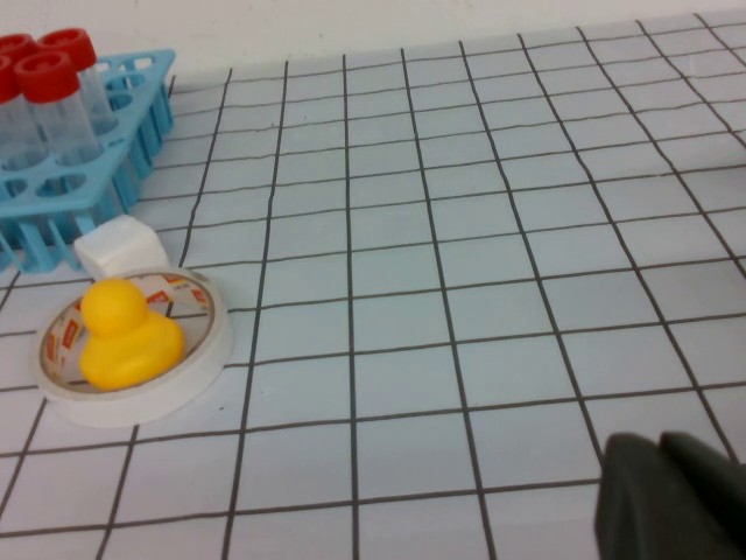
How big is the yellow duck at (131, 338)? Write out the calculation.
Real size ~ 4.5 cm
Edges: (131, 282), (131, 385)
Size in the image = 385 - 282 = 103 px
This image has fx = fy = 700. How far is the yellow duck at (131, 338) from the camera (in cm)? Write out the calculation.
Distance from the camera = focal length * real size / size in the image = 700 * 4.5 / 103 = 30.6 cm
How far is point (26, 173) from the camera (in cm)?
35.8
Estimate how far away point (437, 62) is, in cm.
52.1
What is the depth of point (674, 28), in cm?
52.8
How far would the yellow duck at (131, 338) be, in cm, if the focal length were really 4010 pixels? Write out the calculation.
Distance from the camera = focal length * real size / size in the image = 4010 * 4.5 / 103 = 175.2 cm
